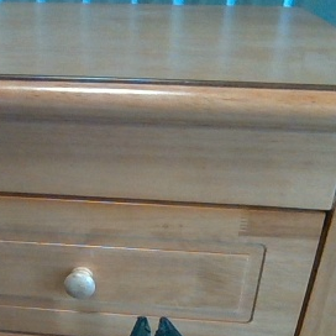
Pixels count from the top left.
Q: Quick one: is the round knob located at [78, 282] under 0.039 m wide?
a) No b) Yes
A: b)
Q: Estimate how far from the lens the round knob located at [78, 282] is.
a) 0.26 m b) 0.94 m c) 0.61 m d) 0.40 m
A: d)
